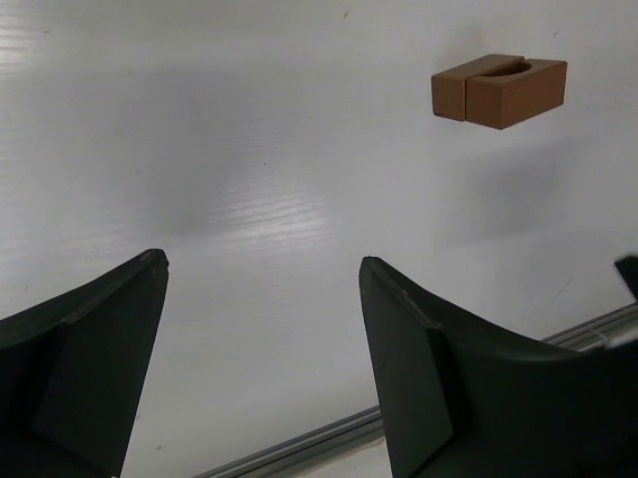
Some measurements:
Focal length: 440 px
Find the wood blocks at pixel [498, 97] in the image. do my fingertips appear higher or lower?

lower

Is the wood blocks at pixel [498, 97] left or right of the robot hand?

right

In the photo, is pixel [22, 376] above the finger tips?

no

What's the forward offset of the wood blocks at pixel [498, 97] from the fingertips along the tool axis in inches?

5.9

